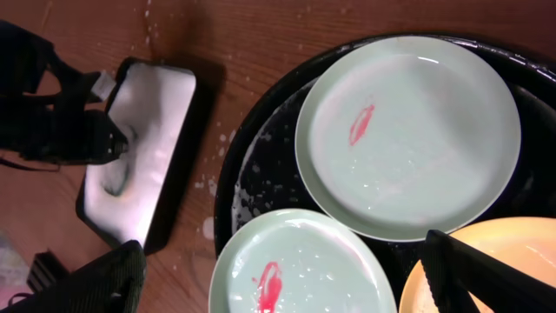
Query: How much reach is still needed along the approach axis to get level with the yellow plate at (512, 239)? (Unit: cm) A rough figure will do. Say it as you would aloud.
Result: Nine centimetres
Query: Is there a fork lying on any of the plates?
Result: No, there is not.
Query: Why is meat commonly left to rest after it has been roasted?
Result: Resting allows the juices to settle back into the meat, so that fewer are lost when it is carved.
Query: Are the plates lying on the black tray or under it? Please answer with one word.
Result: On
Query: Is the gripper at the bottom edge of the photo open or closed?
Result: It is open.
